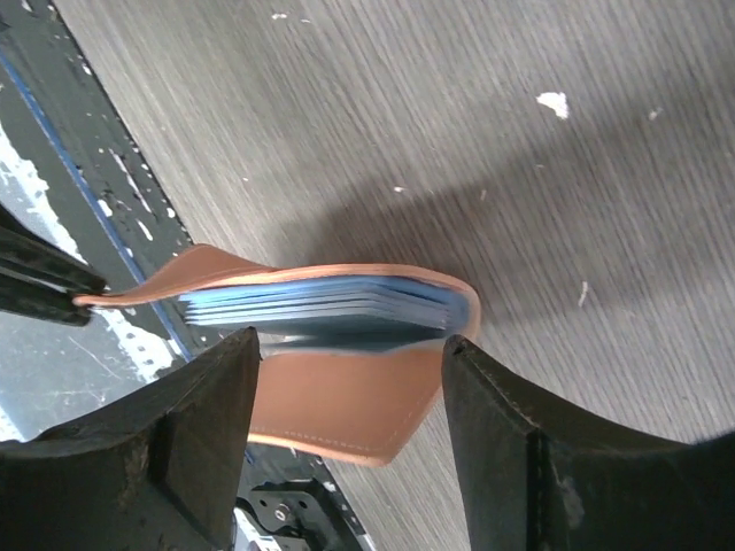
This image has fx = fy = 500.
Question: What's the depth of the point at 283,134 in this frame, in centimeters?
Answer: 20.8

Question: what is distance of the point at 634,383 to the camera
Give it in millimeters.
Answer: 178

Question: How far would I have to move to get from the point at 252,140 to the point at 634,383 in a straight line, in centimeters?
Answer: 18.0

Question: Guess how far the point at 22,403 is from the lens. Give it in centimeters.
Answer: 51.2

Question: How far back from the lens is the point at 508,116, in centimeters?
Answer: 16.1

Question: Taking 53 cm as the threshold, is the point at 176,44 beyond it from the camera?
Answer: no

